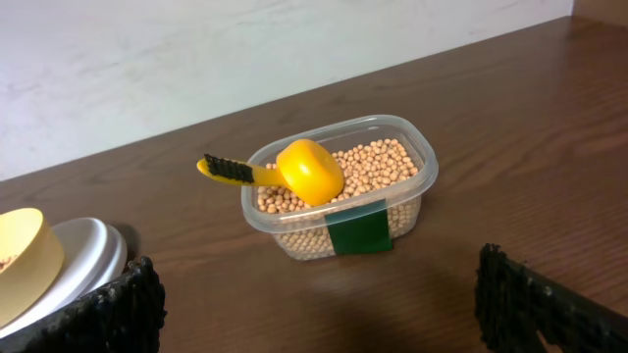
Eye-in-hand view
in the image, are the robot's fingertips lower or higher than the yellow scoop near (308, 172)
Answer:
Lower
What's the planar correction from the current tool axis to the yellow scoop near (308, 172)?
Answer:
Left 0.1 inches, down 1.4 inches
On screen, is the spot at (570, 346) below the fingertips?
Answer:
Yes
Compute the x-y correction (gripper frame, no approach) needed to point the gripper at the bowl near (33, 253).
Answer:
Left 9.1 inches, down 3.8 inches
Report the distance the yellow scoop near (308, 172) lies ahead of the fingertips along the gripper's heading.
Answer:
~6.5 inches
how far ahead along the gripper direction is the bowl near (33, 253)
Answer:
~5.4 inches
